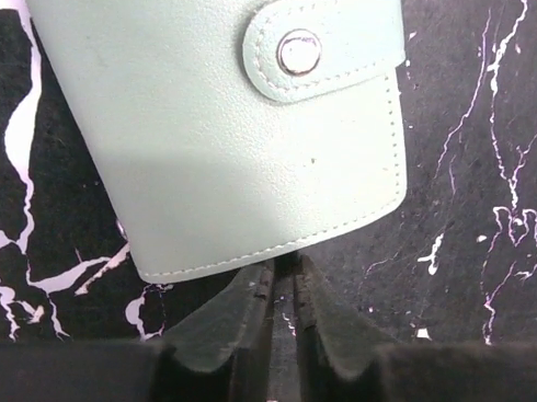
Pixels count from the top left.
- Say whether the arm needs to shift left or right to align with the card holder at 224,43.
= left
